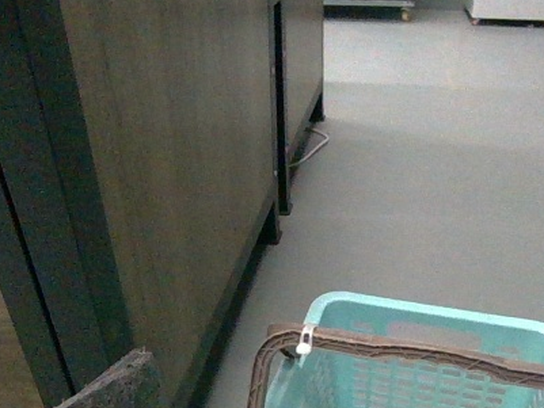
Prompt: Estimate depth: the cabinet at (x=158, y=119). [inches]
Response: It's about 19.9 inches away.

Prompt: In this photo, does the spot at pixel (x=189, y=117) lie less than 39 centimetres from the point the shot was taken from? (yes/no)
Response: no

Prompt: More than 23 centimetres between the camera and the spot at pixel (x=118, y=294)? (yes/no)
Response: yes

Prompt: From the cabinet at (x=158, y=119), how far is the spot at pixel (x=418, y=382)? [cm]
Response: I'd say 41.4 centimetres.

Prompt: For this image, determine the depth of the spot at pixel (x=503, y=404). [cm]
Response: Roughly 59.3 centimetres.

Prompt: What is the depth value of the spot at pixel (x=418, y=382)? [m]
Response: Roughly 0.618 metres from the viewpoint.

